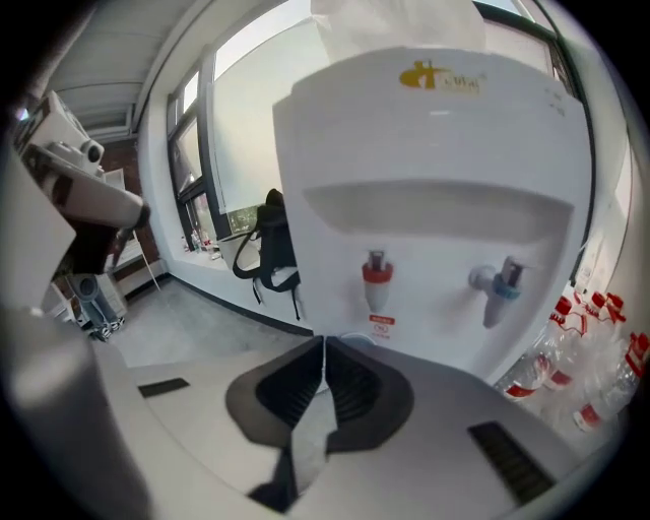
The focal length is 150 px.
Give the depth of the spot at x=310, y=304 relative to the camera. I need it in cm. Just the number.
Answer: 20.9
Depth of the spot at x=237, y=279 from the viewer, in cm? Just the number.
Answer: 87.8
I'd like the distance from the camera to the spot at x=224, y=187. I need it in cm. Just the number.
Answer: 108.5
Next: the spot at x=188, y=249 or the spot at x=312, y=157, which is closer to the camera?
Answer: spot at x=312, y=157
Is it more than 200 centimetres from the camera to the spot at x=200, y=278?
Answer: no
